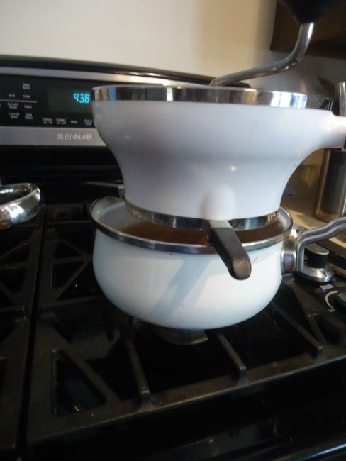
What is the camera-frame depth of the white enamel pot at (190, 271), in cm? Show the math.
Edge pixels: (92, 258), (281, 272)
Physical span across the line of sight ≈ 15.9 cm
Span in pixels = sqrt((281 - 92)^2 + (272 - 258)^2) = 190 px
Focal length ≈ 350 px
Distance = focal length * physical span / span in pixels = 350 * 15.9 / 190 = 29.3 cm
